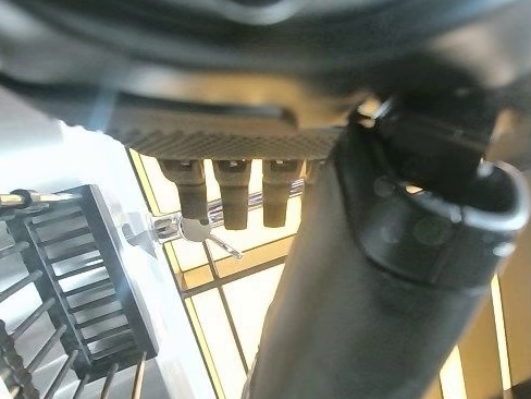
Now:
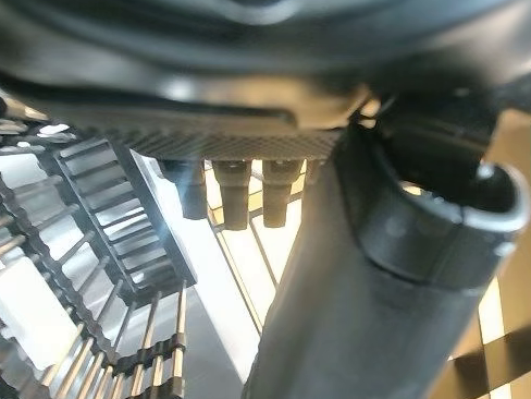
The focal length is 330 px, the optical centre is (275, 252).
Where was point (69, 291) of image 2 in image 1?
[17, 370]
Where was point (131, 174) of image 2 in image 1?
[102, 243]
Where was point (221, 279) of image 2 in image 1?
[184, 351]
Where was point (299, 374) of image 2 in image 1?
on the gripper
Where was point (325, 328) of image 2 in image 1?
on the gripper
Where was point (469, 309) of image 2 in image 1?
on the gripper
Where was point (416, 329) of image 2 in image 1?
on the gripper
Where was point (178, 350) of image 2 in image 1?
out of view
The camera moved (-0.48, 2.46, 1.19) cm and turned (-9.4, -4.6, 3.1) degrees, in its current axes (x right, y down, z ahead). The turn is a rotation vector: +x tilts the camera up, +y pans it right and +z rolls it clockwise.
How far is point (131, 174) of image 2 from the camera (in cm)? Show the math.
Same point in image 1: (102, 243)
Lens distortion: small
With the camera's turn undone = (102, 243) rotated by (9.4, 4.6, -3.1) degrees = (130, 198)
Disparity in y = 198 - 174 = 24 px
Pixels from centre = 198 - 252 = -54 px
Depth = (focal length * move down - pixels from centre * move ahead) / disparity = (330 * 2.46 - (-54) * 1.19) / 24 = (811.8 - (-64.26)) / 24 = 876.06 / 24 = 36.5 cm
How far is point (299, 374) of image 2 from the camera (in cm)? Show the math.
Same point in image 1: it moves with the camera, so can't triangulate
Estimated depth ~ 6.3 cm
